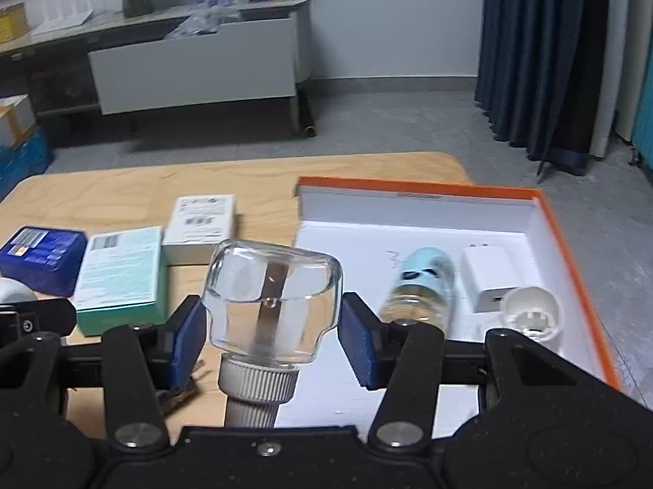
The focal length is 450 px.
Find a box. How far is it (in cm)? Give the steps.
Location: (200, 220)
Endpoints: (165, 229), (233, 230)
Apparent size = sqrt((233 - 165)**2 + (230 - 229)**2) = 68 px
True size ~ 6.3 cm
Depth = focal length * true size / apparent size = 450 * 6.3 / 68 = 41.7 cm
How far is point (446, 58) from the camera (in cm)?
168.1
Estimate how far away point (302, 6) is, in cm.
131.2
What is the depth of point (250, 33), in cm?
119.5
